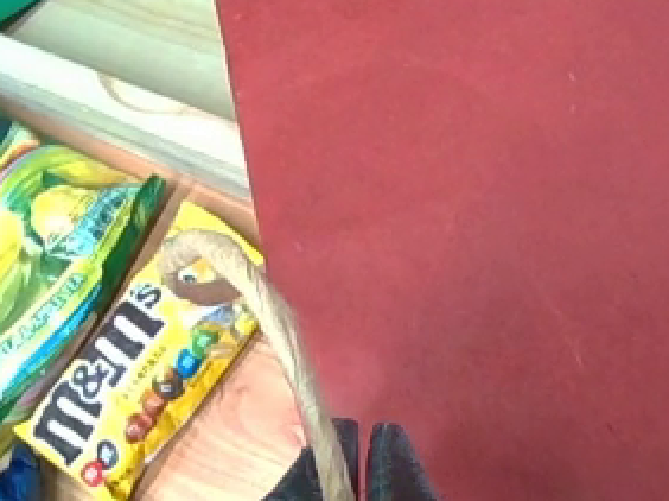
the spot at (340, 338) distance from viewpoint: 181mm.
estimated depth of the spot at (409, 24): 210mm.
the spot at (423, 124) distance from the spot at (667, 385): 75mm.
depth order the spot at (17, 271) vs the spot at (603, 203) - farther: The spot at (17, 271).
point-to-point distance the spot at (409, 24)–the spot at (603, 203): 61mm.
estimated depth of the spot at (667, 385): 169mm.
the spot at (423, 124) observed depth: 199mm.
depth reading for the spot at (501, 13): 207mm.
